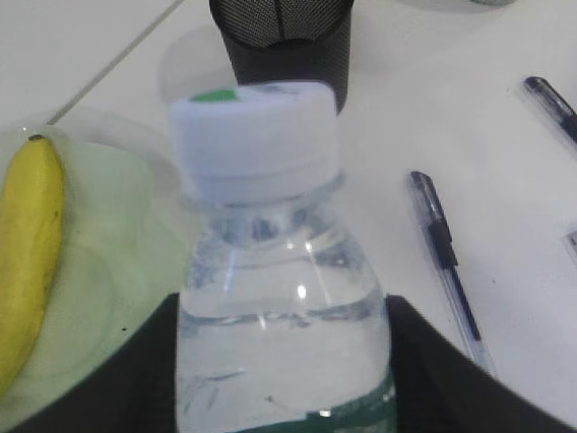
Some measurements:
(1) In this image, which is closer: the spot at pixel (464, 29) or the banana near (11, 277)? Answer in a sentence.
Solution: It looks like the banana near (11, 277) is nearer.
(2) what's the real distance the spot at pixel (85, 307) to the spot at pixel (433, 235)
Tell me briefly.
Solution: Approximately 23.6 cm.
(3) From the camera's point of view, which is nearer: the spot at pixel (463, 427) or the spot at pixel (78, 333)? Answer in a sentence.
Solution: The spot at pixel (463, 427) is the nearer one.
(4) What distance is there between the plate near (104, 288) and the banana near (11, 277)? Tell me briefly.
Solution: approx 5.6 cm
(5) Please tell me the depth of the plate near (104, 288) as seen from the camera. Answer in a sentence.
Solution: It's 34.0 cm away.
(6) For this image, determine the depth of the spot at pixel (487, 298). Tell me briefly.
Solution: Around 32.2 cm.
(7) Give the depth of the spot at pixel (433, 235) relative to the camera. Tell me briefly.
Solution: About 33.1 cm from the camera.
